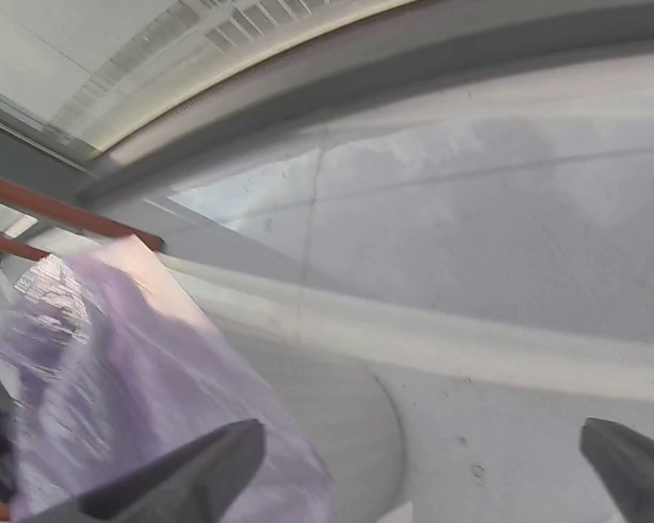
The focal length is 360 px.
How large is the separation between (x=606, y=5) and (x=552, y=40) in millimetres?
69

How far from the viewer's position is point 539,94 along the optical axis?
12.22 inches

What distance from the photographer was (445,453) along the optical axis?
0.929 feet

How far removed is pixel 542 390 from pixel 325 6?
493 millimetres

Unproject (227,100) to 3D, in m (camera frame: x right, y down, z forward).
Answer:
(-0.158, -0.237, 0.530)

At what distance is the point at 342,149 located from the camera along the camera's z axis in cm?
43.5

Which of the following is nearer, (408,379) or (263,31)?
(408,379)

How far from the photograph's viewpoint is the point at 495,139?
12.96 inches

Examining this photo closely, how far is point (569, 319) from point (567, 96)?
227 millimetres

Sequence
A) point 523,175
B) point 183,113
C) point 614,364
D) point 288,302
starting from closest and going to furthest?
point 614,364 → point 523,175 → point 288,302 → point 183,113

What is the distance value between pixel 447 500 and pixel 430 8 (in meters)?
0.511

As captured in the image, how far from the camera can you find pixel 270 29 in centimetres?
45.7

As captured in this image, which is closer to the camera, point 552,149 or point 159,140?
point 552,149

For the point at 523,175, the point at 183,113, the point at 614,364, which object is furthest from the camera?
the point at 183,113

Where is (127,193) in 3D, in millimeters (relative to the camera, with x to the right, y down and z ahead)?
(-434, -139, 761)

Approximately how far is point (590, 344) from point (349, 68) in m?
0.384

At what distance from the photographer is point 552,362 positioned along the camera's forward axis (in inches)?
9.86

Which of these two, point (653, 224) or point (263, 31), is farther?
point (263, 31)

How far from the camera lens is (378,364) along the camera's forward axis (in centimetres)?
34.3

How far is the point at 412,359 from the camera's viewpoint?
32.4cm

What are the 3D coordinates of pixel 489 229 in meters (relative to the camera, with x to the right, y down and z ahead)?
(0.147, -0.029, 0.311)

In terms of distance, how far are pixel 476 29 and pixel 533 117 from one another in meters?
0.112

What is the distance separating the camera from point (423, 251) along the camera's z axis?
1.130 ft
